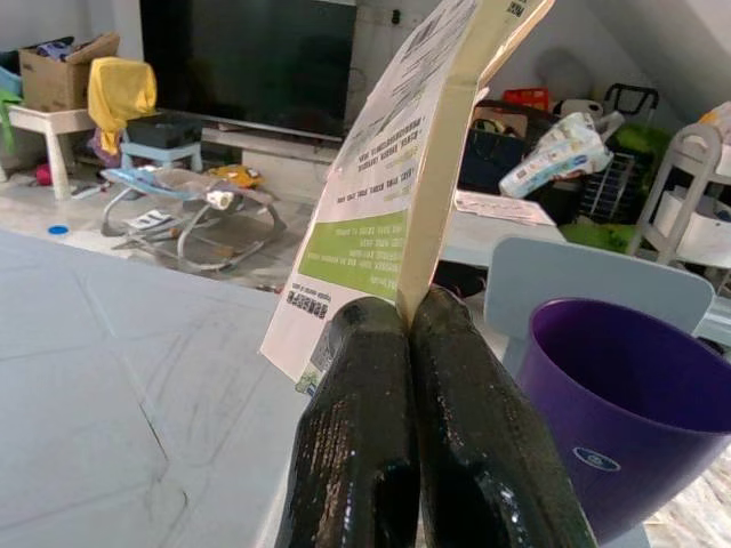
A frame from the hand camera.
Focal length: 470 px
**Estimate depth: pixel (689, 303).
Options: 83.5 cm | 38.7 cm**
83.5 cm

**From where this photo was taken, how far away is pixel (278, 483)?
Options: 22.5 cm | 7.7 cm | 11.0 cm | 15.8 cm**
22.5 cm

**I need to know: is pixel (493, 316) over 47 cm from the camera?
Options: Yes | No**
Yes

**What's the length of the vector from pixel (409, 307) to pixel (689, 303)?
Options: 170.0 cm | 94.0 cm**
94.0 cm

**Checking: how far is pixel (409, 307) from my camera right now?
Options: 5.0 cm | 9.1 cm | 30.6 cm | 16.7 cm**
9.1 cm

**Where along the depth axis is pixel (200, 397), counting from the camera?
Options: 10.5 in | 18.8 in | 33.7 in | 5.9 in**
10.5 in

